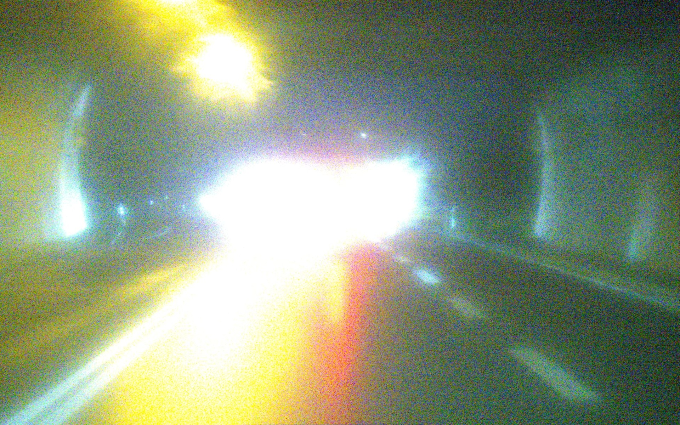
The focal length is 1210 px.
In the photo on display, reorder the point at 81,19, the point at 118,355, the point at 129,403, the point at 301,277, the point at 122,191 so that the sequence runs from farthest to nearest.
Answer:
1. the point at 122,191
2. the point at 301,277
3. the point at 81,19
4. the point at 118,355
5. the point at 129,403

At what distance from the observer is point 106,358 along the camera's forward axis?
11058mm

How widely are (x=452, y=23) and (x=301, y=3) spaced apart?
322 cm

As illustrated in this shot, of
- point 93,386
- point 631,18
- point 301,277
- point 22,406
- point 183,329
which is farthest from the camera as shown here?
point 301,277

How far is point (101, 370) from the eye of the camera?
1046cm

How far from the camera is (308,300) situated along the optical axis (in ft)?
94.1

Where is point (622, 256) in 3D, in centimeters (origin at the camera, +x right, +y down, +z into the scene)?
(617, 105, 2631)

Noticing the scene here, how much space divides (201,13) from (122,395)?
1397 cm

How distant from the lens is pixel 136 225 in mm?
55178

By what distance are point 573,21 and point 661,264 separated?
5129mm

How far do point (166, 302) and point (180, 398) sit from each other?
6162mm

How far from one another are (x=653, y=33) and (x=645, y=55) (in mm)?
1861

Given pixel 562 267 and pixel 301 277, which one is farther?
pixel 301 277

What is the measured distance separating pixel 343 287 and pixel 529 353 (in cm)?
1679

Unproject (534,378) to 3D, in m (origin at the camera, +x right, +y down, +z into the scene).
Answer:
(1.70, 1.46, 10.49)

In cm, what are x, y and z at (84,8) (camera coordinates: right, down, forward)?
(-492, -385, 2355)

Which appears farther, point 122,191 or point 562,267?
point 122,191

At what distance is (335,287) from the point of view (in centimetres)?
2844

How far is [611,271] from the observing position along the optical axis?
21599 mm

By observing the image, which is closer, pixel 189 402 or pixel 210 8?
pixel 189 402

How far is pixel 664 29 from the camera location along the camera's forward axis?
21.7 meters

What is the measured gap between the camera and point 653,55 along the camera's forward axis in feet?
75.9

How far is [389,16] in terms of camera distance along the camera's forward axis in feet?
75.6
